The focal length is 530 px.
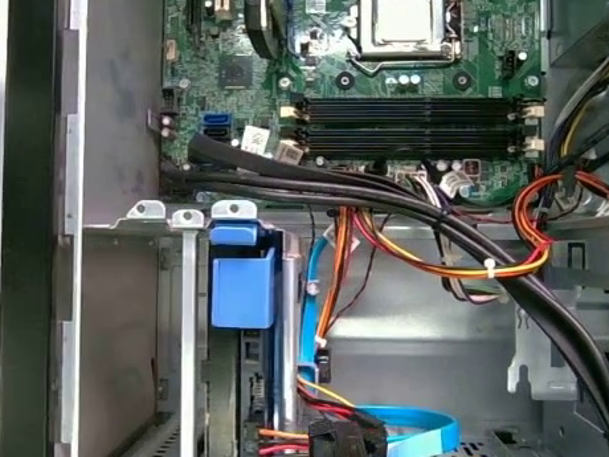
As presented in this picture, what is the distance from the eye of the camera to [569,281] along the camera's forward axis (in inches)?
11.63

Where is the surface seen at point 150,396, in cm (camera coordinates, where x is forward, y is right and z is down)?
(32.9, -9.8, 10.7)

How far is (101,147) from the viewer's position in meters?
0.266

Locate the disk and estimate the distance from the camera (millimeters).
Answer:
(241, 288), 198 millimeters

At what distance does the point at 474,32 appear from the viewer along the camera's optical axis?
339 millimetres

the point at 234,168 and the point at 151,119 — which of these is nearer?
the point at 234,168

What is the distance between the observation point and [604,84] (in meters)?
0.316

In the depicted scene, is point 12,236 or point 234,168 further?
point 234,168

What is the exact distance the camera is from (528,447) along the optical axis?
0.328 metres

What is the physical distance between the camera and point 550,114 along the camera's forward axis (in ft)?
1.120

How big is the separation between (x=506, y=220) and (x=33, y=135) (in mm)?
248

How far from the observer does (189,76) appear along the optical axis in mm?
348

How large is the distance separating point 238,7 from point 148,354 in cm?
23.4

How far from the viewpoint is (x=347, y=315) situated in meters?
0.352

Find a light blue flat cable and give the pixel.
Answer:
[409, 432]

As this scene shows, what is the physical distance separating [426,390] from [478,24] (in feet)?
0.793

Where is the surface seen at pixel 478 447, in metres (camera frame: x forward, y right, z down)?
(0.325, 0.109, 0.137)

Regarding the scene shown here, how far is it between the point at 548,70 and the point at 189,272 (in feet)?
0.911

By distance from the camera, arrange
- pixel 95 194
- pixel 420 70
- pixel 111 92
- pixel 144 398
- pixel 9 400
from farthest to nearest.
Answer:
pixel 420 70 > pixel 144 398 > pixel 111 92 > pixel 95 194 > pixel 9 400
